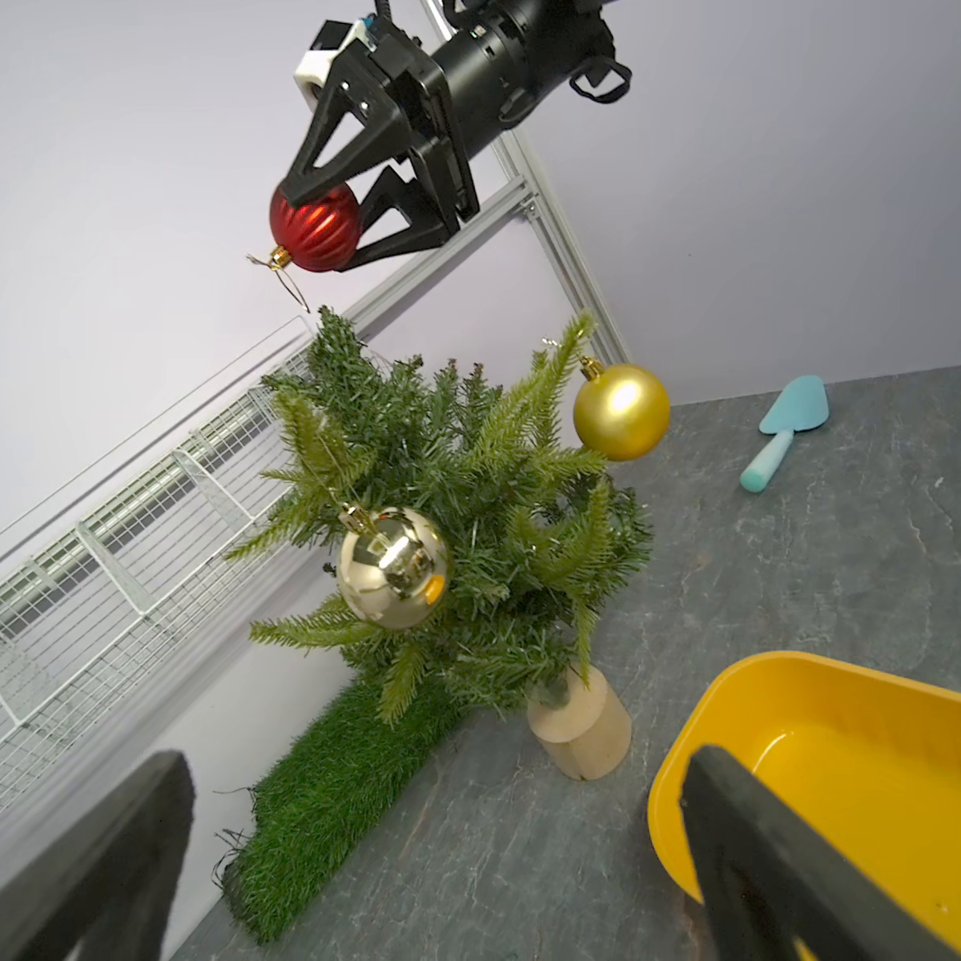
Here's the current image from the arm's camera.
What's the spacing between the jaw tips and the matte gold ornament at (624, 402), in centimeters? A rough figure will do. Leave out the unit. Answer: 27
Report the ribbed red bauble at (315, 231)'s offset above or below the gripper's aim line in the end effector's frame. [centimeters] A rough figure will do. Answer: up 6
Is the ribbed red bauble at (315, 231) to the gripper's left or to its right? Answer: left
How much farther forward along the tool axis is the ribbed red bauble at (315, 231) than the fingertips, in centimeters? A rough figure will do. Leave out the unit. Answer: 28
